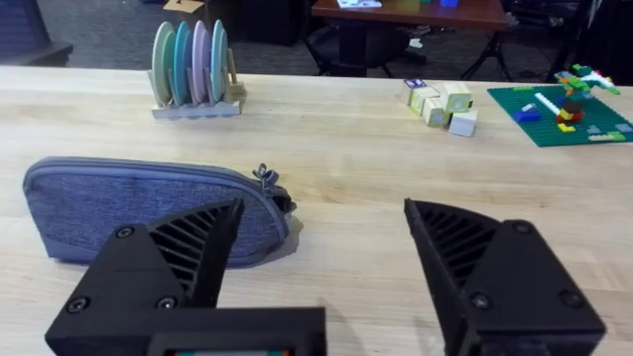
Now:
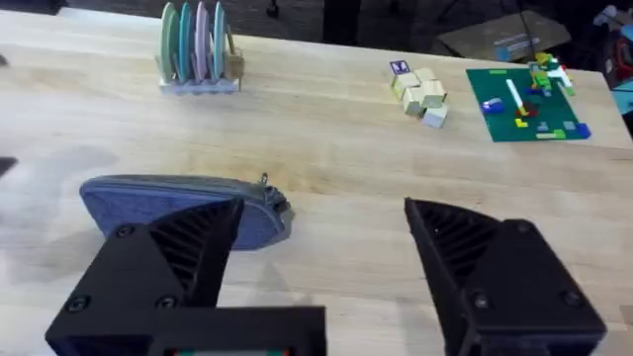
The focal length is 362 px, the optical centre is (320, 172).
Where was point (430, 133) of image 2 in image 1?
[461, 141]
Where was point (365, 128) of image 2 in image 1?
[383, 140]
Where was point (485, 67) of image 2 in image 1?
[507, 86]
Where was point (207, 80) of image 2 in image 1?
[205, 103]
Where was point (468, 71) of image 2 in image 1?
[490, 90]
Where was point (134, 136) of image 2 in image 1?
[114, 156]
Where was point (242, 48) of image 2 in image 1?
[245, 83]
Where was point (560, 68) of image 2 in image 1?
[594, 73]
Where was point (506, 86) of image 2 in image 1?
[537, 99]
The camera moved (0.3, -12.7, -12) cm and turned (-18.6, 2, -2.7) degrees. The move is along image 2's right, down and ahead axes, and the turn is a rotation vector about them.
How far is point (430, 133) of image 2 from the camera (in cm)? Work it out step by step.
Match in image 1: (461, 141)
Lens distortion: small
Without the rotation = (461, 141) rotated by (18.6, -2, 2.7) degrees = (462, 23)
Disparity in y = 23 - 133 = -110 px
Pixels from centre = 23 - 172 = -149 px
Depth = (focal length · move down - pixels from centre · move ahead) / disparity = (362 · (-12.7) - (-149) · (-12)) / (-110) = (-4597.4 - 1788) / (-110) = -6385.4 / (-110) = 58.0 cm
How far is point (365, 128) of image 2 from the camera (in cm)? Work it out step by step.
Match in image 1: (383, 140)
Lens distortion: small
Without the rotation = (383, 140) rotated by (18.6, -2, 2.7) degrees = (379, 17)
Disparity in y = 17 - 128 = -111 px
Pixels from centre = 17 - 172 = -155 px
Depth = (focal length · move down - pixels from centre · move ahead) / disparity = (362 · (-12.7) - (-155) · (-12)) / (-111) = (-4597.4 - 1860) / (-111) = -6457.4 / (-111) = 58.2 cm
